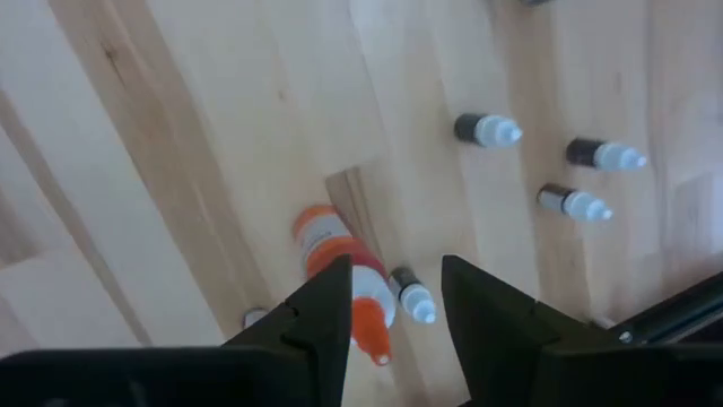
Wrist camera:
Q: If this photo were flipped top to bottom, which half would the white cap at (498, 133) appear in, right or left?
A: right
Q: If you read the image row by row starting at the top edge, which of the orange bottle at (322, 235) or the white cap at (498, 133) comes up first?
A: the white cap
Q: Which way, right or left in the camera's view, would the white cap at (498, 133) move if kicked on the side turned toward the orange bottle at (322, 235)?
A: right
